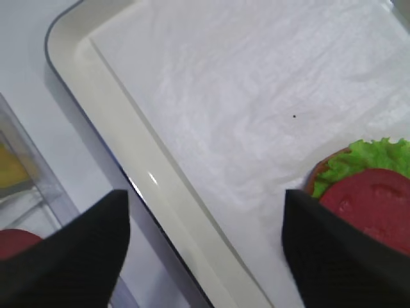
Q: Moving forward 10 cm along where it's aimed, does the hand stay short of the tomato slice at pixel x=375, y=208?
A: no
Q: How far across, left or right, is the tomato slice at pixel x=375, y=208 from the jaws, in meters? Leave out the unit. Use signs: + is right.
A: 0.110
